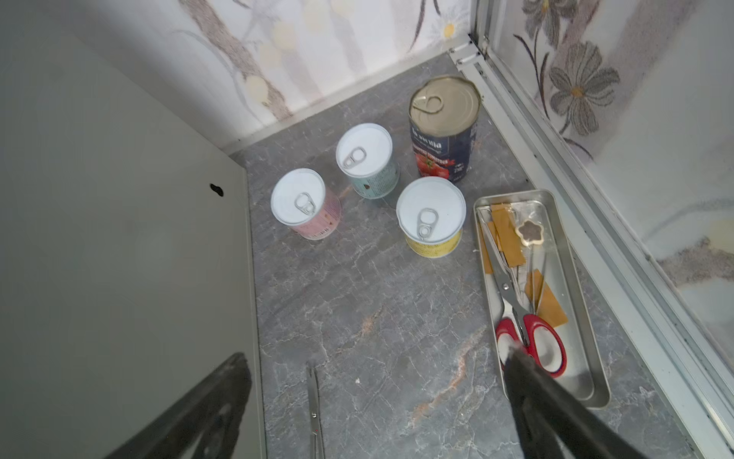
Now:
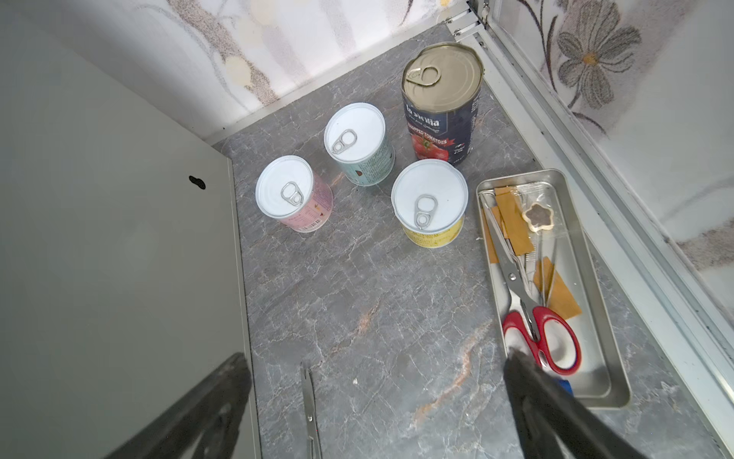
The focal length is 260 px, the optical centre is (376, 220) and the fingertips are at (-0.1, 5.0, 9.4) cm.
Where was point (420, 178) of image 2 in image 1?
[423, 193]
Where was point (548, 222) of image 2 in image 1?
[538, 237]
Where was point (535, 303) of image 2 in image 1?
[526, 312]
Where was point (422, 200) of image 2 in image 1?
[424, 213]
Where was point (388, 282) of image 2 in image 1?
[391, 288]
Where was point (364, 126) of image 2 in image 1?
[373, 144]
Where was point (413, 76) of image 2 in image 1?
[419, 103]
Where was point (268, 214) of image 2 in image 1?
[282, 221]
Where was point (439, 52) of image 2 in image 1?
[442, 83]
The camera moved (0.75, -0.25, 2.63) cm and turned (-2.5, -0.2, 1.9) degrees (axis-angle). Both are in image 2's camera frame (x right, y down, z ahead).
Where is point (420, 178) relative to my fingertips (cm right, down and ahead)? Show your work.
In image 1: (423, 193)
Lens distortion: small
Corrected for the turn = (423, 193) rotated by (2.5, 0.2, -1.9) degrees = (423, 180)
Disparity in x = 423 - 420 = 3 px, too small to triangulate
Depth by eye ≈ 26.7 cm
Right of the camera ≈ 4.5 cm
Down from the camera ≈ -4.0 cm
From the fingertips = (right, down, depth) - fingertips = (4.5, -4.0, 26.7) - (-0.1, 5.0, 9.4) = (4.6, -9.0, 17.3) cm
Would closing now pinch that exact spot? no
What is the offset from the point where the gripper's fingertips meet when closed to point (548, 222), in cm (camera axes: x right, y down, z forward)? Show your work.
In image 1: (538, 237)
Lens distortion: small
Corrected for the turn = (538, 237) rotated by (2.5, 0.2, -1.9) degrees = (539, 220)
Disparity in x = 539 - 548 = -9 px, too small to triangulate
Depth by eye ≈ 27.1 cm
Right of the camera = (x - centre x) * depth / focal length = (548 - 376) * 27.1 / 260 = 17.9 cm
Down from the camera = (y - centre y) * depth / focal length = (222 - 220) * 27.1 / 260 = 0.2 cm
From the fingertips = (right, down, depth) - fingertips = (17.9, 0.2, 27.1) - (-0.1, 5.0, 9.4) = (18.0, -4.8, 17.7) cm
Would closing now pinch that exact spot? no
